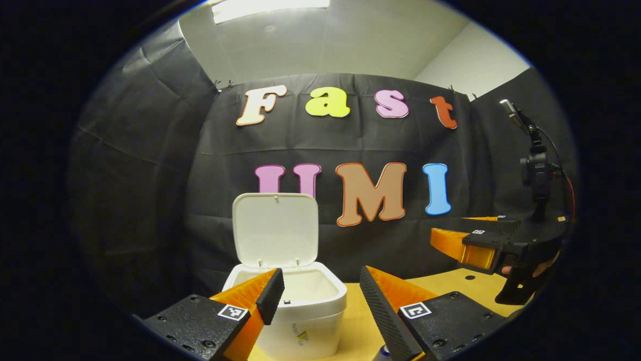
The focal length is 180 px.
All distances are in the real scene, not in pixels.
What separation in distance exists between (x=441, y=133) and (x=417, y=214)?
0.50m

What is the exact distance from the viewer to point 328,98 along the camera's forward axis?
2.694ft

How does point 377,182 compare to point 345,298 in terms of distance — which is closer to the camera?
point 345,298

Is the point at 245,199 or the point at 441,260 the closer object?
the point at 245,199

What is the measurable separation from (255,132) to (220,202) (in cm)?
43.9

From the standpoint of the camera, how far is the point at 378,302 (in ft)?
0.26

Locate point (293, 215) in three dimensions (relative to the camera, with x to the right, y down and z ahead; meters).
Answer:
(-0.060, 0.086, 0.365)

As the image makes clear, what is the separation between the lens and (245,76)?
162.5 cm

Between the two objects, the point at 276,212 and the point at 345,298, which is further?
the point at 276,212

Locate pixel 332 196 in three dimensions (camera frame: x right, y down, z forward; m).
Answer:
(0.051, 0.080, 0.739)

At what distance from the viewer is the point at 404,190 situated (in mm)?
711

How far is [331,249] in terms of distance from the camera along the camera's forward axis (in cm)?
70.8

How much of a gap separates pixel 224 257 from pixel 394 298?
874 millimetres

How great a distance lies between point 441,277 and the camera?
1.679 ft

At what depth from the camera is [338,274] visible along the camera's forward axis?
68.8 centimetres

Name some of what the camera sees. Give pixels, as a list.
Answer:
- wooden desk [354, 326]

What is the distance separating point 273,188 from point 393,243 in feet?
2.06

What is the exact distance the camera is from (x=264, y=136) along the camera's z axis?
80.7 cm
